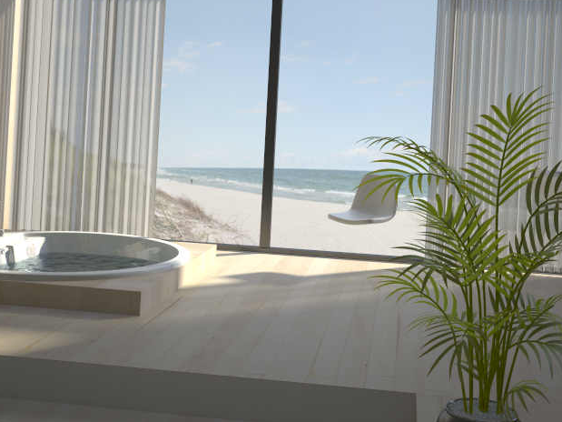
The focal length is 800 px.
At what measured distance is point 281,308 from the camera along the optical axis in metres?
4.52

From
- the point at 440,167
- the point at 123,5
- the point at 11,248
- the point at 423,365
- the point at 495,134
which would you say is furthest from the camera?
the point at 123,5

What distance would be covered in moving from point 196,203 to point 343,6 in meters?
4.99

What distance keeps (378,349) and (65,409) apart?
4.55ft

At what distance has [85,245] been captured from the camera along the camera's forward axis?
584 centimetres

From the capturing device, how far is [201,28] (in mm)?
15945

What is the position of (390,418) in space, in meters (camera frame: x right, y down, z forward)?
(0.43, 0.80, 3.24)

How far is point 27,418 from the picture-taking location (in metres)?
3.27

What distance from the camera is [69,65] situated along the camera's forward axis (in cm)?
632

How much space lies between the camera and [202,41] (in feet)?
52.4

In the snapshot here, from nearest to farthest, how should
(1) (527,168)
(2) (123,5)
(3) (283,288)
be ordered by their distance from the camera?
(3) (283,288) → (1) (527,168) → (2) (123,5)

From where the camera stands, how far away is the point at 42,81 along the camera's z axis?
635cm

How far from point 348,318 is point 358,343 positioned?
1.54ft

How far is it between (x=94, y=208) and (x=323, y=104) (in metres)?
10.4

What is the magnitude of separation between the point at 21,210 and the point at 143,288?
8.66ft

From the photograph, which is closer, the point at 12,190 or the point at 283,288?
the point at 283,288

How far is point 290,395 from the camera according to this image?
329cm

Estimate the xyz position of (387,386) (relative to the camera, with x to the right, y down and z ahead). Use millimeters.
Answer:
(425, 691, 3293)

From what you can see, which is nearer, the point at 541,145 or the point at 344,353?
the point at 344,353

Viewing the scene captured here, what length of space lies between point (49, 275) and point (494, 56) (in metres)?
3.46

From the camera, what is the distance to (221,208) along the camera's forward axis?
16.5 metres

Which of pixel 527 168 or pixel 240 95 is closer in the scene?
pixel 527 168

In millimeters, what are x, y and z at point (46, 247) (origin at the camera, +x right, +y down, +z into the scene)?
(-1647, 251, 5788)
